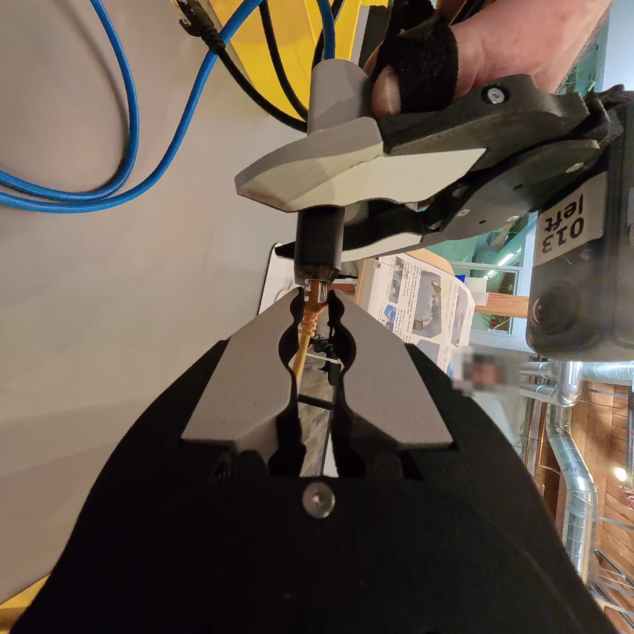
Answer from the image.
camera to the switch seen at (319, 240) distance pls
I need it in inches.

4.4 in

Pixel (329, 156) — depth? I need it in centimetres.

9.0 cm

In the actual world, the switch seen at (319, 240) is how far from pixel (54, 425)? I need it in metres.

0.234 m

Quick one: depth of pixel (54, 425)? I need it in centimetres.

19.2 cm

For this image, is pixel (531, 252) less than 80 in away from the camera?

Nope

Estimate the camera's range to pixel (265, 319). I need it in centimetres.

10.6 cm

